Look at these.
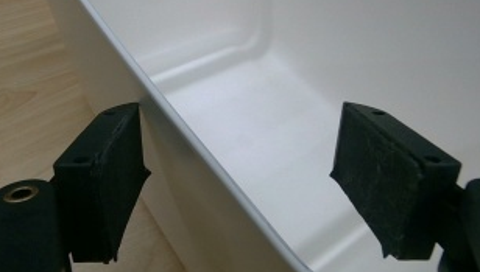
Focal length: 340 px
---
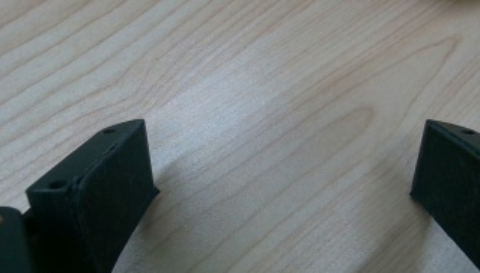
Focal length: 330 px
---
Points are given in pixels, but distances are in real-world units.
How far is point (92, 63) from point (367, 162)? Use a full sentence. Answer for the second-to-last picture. In the real scene, point (92, 63) and point (367, 162) are separated by 13.2 cm, point to point.
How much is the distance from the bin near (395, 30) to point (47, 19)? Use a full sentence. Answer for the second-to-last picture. The estimated distance from point (47, 19) to the bin near (395, 30) is 30.4 cm.
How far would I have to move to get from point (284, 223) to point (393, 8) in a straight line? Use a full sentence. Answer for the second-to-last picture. The vector from point (284, 223) to point (393, 8) has a length of 16.5 cm.
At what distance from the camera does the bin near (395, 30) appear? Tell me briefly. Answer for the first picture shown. The depth of the bin near (395, 30) is 24.3 cm.
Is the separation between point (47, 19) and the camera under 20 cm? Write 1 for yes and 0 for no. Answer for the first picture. 0
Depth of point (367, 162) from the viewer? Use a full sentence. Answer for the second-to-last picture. Seen from the camera, point (367, 162) lies at a depth of 9.8 cm.
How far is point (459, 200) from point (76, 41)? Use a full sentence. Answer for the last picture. The segment joining point (459, 200) and point (76, 41) has a length of 14.0 cm.
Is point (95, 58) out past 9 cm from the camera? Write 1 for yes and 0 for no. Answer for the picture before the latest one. 1
